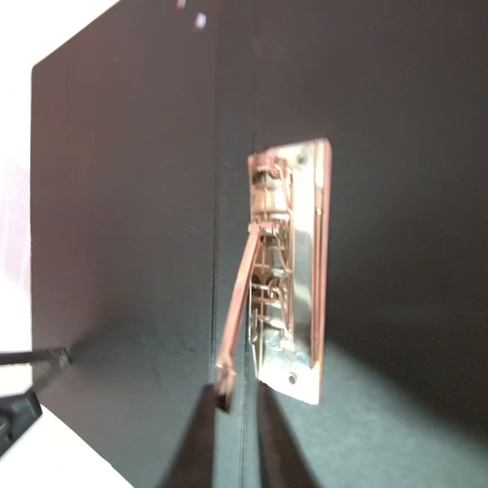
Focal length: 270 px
[INFO] jaw tips to the raised clip lever near (241, 295) forward along the tool axis (meters): 0.039
[INFO] tool-frame planar gripper move to the raised clip lever near (241, 295) (meters; count right and down as positive): [0.005, -0.012]
